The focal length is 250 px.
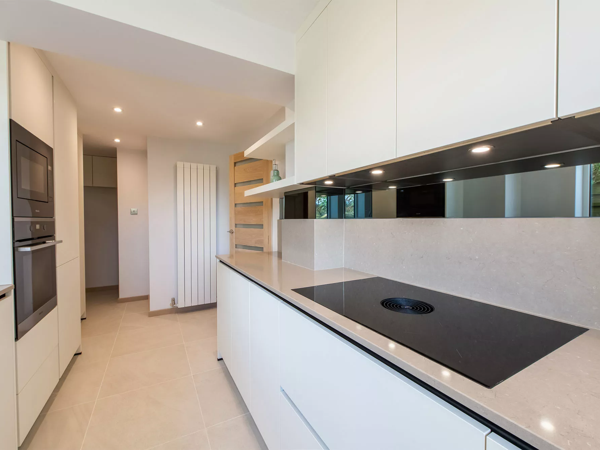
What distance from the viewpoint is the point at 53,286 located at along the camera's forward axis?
1.94 meters

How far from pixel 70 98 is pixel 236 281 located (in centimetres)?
239

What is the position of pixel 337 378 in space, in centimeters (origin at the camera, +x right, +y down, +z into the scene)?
(13, 52, 85)

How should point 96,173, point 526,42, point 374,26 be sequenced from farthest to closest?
point 96,173, point 374,26, point 526,42

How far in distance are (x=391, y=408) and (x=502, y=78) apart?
883 mm

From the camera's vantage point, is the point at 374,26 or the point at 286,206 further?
the point at 286,206

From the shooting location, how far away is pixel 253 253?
2686mm

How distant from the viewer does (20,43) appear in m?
1.33

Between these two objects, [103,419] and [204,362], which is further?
[204,362]

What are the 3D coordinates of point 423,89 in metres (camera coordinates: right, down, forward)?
(0.40, -0.43, 0.79)

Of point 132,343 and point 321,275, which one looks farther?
point 132,343

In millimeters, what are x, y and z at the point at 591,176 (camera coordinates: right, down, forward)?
(905, -149, 748)

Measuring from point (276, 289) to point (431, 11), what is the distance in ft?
3.97

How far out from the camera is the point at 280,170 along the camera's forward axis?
109 inches

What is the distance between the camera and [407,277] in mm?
1335

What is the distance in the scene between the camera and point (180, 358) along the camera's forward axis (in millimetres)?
2500

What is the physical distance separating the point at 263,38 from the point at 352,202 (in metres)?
1.13

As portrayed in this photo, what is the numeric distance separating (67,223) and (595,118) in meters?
3.19

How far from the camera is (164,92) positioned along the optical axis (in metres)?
2.40

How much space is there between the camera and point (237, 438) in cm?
157

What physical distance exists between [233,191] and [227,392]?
2.40 metres

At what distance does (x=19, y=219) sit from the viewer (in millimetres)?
1489

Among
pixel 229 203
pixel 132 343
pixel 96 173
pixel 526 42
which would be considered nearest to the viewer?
pixel 526 42
